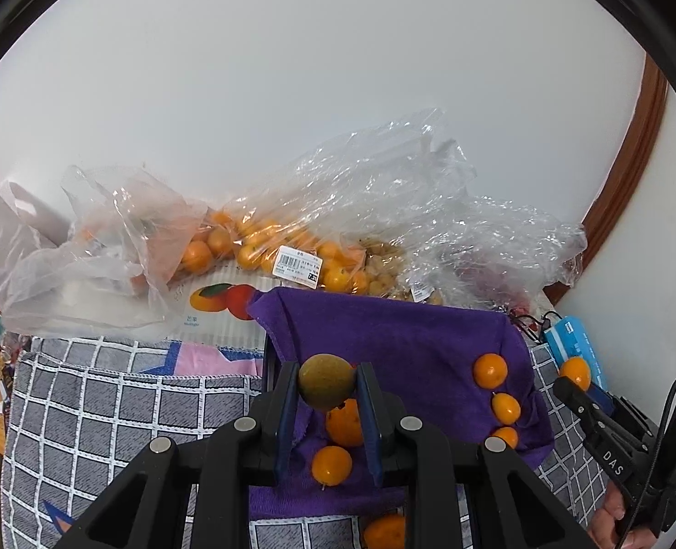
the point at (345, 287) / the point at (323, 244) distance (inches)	2.3
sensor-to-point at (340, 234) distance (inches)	13.3
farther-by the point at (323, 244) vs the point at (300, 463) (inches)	6.1
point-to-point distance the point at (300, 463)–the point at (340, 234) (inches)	9.9
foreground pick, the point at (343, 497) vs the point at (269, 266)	point at (343, 497)
